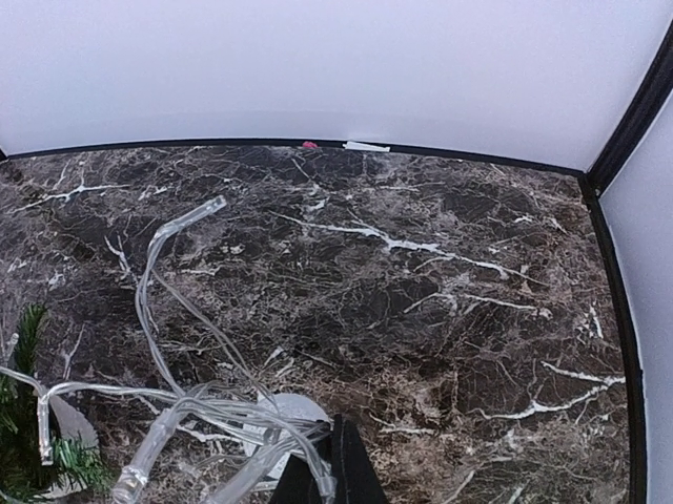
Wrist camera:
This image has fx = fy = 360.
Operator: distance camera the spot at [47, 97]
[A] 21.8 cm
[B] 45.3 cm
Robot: B
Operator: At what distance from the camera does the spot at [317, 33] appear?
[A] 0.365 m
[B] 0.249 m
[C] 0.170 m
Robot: A
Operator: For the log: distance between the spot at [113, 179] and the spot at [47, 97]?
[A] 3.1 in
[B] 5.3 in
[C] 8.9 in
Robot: C
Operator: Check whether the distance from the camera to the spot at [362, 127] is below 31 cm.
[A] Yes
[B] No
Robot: B
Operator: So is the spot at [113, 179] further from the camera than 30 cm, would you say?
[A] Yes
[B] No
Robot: A
